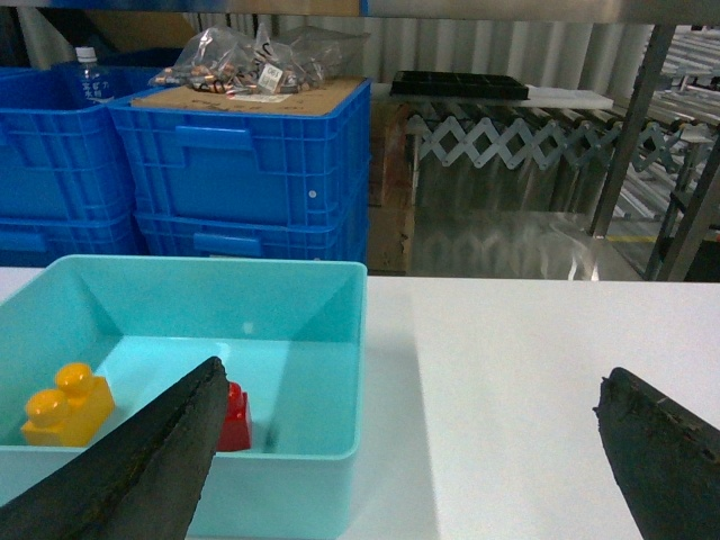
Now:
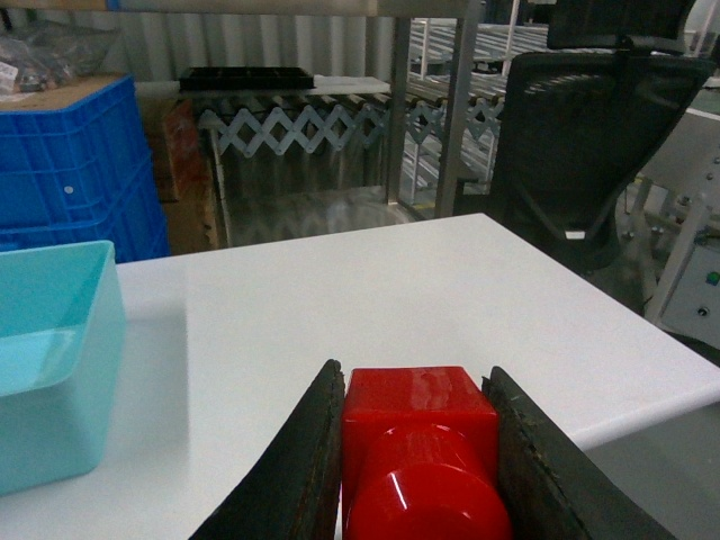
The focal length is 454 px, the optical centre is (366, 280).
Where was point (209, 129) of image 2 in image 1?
[415, 135]
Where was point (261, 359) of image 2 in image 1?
[510, 436]
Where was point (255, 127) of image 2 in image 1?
[459, 136]
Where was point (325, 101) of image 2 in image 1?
[536, 115]
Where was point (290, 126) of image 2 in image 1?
[496, 139]
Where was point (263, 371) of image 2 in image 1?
[515, 455]
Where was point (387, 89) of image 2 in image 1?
[609, 106]
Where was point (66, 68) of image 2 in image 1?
[319, 71]
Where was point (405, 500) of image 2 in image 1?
out of view
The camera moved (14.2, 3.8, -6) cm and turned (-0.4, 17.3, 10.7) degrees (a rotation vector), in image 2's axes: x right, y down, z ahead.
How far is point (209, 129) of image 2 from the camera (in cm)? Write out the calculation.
Same point in image 1: (415, 135)
Lens distortion: small
Without the rotation = (415, 135) rotated by (0.4, -17.3, -10.7) degrees = (248, 135)
Shift in x = 248 - 209 = 39 px
Pixels from centre = 248 - 366 = -118 px
Depth = (focal length × move right - pixels from centre × move ahead) / shift = (454 × 14.2 - (-118) × (-6)) / 39 = (6446.8 - 708) / 39 = 5738.8 / 39 = 147.1 cm
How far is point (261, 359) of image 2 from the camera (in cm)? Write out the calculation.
Same point in image 1: (510, 436)
Lens distortion: small
Without the rotation = (510, 436) rotated by (0.4, -17.3, -10.7) degrees = (393, 409)
Shift in x = 393 - 261 = 132 px
Pixels from centre = 393 - 366 = 27 px
Depth = (focal length × move right - pixels from centre × move ahead) / shift = (454 × 14.2 - 27 × (-6)) / 132 = (6446.8 - (-162)) / 132 = 6608.8 / 132 = 50.1 cm
